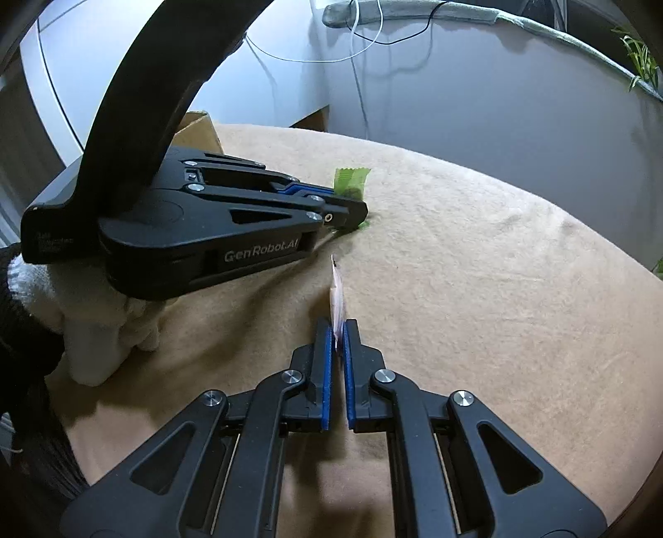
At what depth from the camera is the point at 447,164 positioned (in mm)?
200

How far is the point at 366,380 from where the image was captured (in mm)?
76

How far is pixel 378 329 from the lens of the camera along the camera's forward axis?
125mm

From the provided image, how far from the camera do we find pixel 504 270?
132 millimetres

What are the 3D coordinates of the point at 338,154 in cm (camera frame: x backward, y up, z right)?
(-22.6, 10.1, 0.4)

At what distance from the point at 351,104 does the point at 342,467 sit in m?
0.756

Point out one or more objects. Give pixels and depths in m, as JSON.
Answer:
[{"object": "box", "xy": [199, 130], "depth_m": 0.212}, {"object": "blanket", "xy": [477, 290], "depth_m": 0.128}]

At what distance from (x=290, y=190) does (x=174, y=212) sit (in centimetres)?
7.8

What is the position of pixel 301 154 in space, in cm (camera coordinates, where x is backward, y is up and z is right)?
(-23.6, 10.7, -3.1)

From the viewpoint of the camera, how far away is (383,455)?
3.44 inches

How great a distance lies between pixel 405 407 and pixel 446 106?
0.617 m

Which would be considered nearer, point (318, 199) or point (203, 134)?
point (318, 199)

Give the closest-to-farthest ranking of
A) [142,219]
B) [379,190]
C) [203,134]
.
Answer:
[142,219]
[379,190]
[203,134]

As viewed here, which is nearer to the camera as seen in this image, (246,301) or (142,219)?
(142,219)

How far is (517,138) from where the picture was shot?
0.404 meters

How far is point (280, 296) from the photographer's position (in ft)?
0.473

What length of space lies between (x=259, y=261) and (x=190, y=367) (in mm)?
90

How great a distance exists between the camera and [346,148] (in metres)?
0.230
